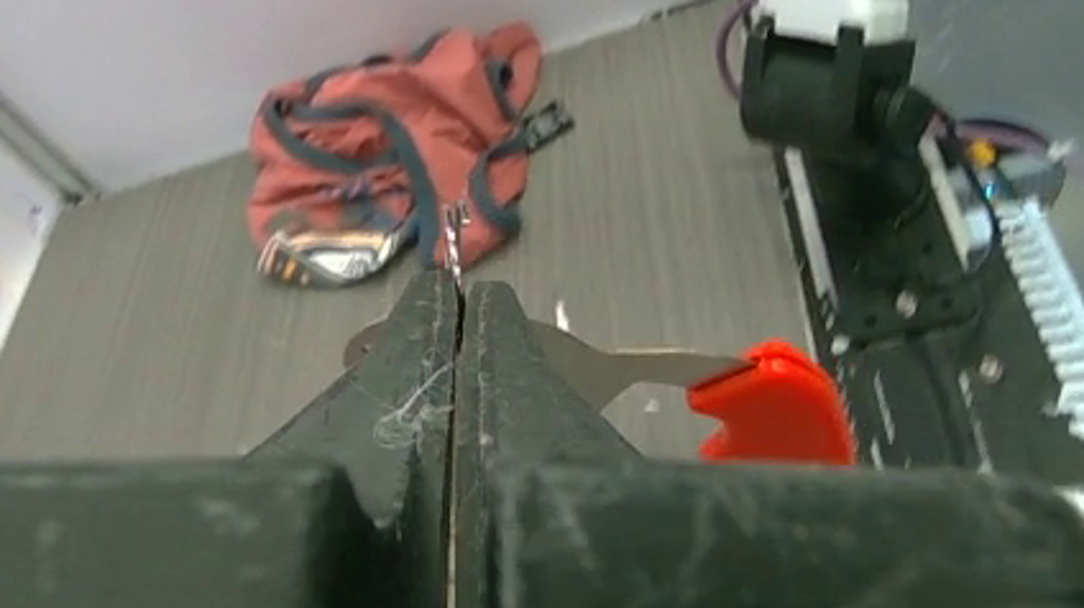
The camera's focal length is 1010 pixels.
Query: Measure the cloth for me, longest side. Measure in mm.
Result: 224 millimetres.
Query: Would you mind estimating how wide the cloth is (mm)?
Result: 152 millimetres.
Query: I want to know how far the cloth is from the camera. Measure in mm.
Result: 789 millimetres.
